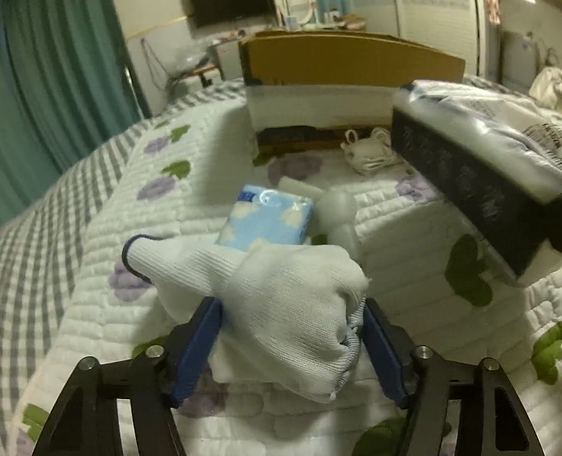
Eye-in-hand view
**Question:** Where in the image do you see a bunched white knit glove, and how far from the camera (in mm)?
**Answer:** (290,310), 84 millimetres

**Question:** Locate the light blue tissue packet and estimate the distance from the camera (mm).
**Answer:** (265,217), 160 millimetres

